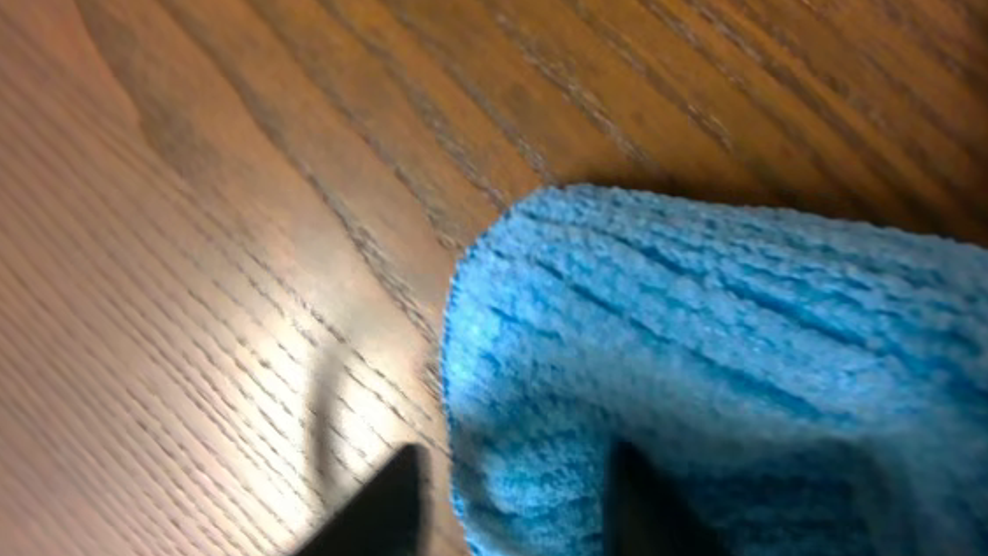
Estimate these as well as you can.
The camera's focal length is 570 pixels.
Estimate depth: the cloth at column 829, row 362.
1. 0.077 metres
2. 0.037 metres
1. 0.077 metres
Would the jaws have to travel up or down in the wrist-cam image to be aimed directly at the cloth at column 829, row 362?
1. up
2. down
1. up
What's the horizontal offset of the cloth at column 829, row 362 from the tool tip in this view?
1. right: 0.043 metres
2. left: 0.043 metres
1. right: 0.043 metres
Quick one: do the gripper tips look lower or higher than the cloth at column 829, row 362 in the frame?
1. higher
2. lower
2. lower
